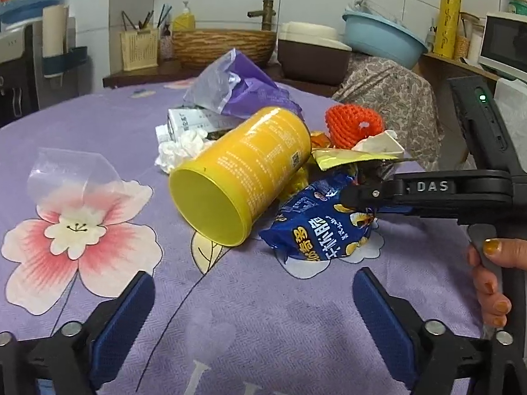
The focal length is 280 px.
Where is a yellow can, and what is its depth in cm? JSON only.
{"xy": [221, 190], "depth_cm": 16.6}
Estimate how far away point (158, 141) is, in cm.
30.5
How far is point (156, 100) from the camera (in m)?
0.436
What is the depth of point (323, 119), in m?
0.433
